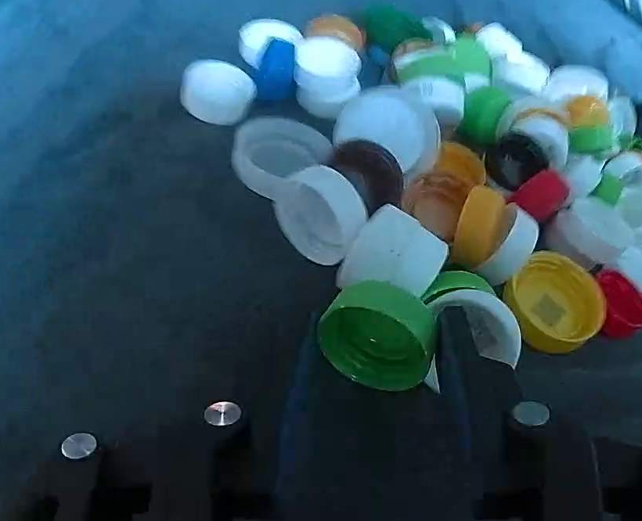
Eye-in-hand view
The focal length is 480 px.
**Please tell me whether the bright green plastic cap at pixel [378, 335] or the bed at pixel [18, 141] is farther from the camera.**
the bed

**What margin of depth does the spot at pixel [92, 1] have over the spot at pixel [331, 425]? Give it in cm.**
9.4cm

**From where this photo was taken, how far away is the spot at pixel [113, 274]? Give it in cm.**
14.2cm

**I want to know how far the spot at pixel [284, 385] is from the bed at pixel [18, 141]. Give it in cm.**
14.9cm

